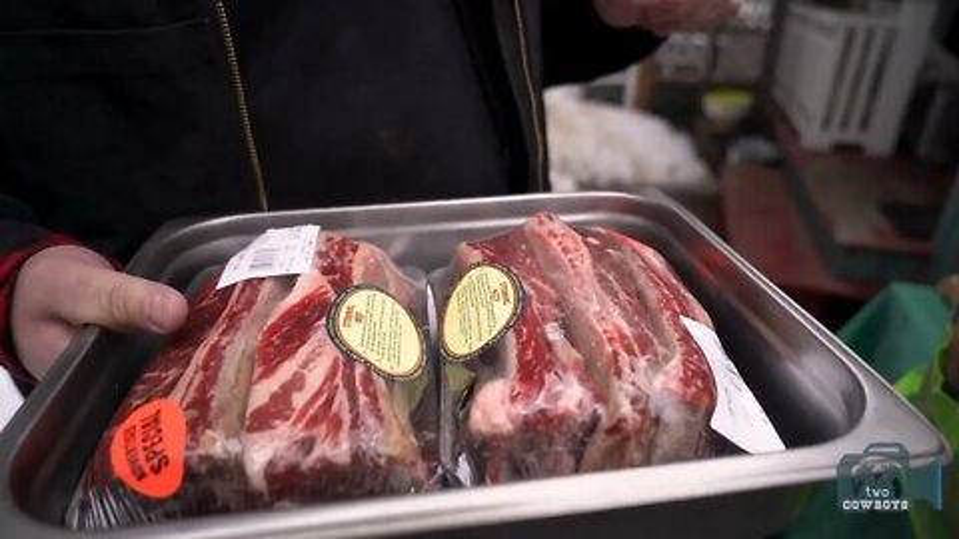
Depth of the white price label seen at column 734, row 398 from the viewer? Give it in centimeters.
Around 49.8 cm.
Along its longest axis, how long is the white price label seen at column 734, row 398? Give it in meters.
Around 0.090 m.
